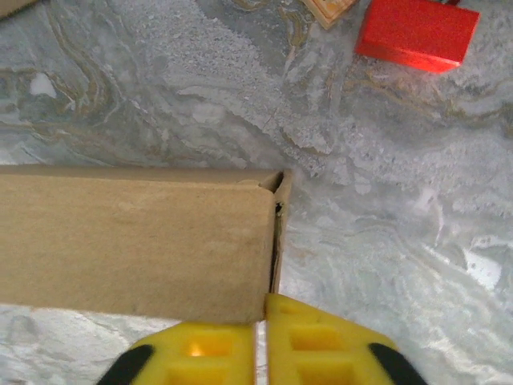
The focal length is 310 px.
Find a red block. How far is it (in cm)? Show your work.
Position in the image: (425, 35)
Edges: (364, 19), (468, 45)
Apparent span = sqrt((468 - 364)**2 + (45 - 19)**2) = 107 px
Physical span ~ 6.1 cm
Distance from the camera = focal length * physical span / apparent span = 310 * 6.1 / 107 = 17.7 cm
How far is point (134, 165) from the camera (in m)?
0.24
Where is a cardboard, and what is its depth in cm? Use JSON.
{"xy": [154, 242], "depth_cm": 8.4}
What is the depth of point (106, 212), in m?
0.09
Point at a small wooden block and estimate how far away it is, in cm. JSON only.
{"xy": [326, 11], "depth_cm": 19.8}
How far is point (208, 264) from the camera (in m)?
0.08
